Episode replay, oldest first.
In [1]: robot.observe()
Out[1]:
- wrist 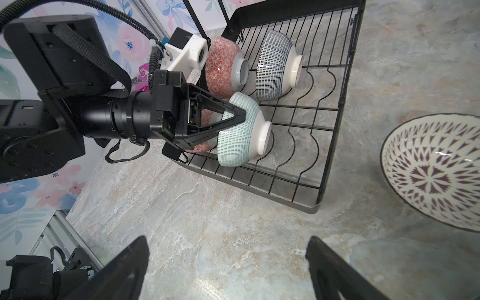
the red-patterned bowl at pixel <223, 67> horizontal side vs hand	Left
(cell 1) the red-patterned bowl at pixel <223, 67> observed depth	321 mm
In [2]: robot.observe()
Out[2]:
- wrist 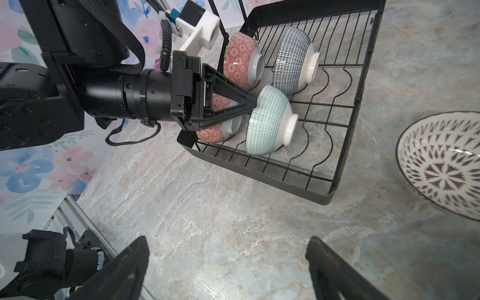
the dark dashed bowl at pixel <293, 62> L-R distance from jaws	Right 105 mm
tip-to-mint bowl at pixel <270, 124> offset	Right 58 mm, up 8 mm, forward 175 mm
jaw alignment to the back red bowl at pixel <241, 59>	Right 21 mm, up 89 mm
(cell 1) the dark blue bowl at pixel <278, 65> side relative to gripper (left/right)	Right
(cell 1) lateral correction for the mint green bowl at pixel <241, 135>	Right
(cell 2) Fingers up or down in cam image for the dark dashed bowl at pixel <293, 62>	Up
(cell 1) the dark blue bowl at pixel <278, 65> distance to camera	273 mm
